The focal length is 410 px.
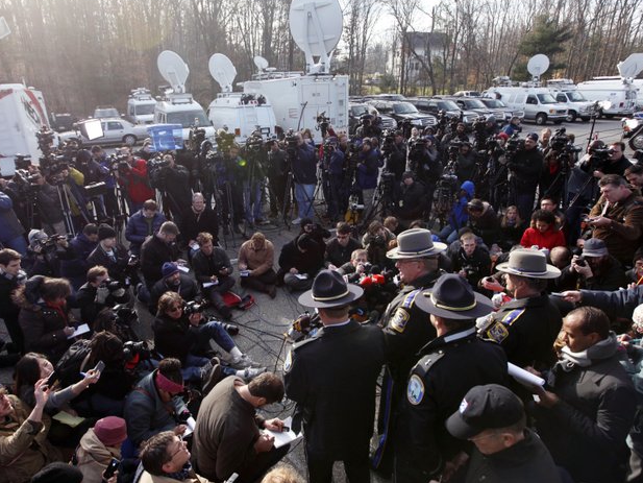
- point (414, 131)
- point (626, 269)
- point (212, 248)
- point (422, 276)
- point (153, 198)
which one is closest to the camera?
point (422, 276)

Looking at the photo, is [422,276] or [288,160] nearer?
[422,276]

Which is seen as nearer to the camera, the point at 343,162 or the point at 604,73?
the point at 343,162

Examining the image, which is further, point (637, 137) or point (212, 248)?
point (637, 137)

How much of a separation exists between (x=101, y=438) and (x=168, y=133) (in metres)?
14.4

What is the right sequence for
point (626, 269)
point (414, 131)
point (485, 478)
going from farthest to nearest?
point (414, 131)
point (626, 269)
point (485, 478)

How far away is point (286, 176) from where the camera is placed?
9.38 metres

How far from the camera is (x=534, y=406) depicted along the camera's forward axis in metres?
2.74

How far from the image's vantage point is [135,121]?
21212mm

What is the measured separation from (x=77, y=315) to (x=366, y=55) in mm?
46535

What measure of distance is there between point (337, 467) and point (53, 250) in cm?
466

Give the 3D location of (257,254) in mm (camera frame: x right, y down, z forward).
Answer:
(-1030, 202, 6550)

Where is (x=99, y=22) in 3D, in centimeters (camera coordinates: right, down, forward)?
(-1784, -1755, 3227)

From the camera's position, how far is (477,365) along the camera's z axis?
2382 mm

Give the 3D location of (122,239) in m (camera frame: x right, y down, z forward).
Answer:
(-4.36, -0.04, 8.77)

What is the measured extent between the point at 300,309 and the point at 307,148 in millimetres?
4120

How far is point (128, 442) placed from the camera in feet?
10.9

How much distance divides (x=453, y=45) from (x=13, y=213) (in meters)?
41.6

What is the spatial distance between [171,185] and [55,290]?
4.07 metres

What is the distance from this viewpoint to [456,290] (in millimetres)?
2497

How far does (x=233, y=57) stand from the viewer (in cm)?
3652

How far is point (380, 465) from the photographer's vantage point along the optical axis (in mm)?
3367

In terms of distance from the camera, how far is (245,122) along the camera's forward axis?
1440 cm
